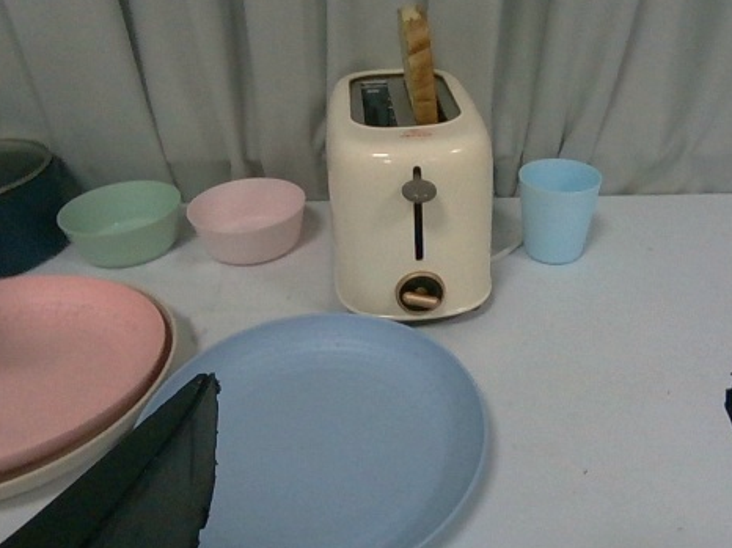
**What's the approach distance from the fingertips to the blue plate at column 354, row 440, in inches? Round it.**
9 in.

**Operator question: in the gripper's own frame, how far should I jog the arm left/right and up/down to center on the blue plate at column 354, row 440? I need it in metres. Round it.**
0.04 m left, then 0.26 m down.

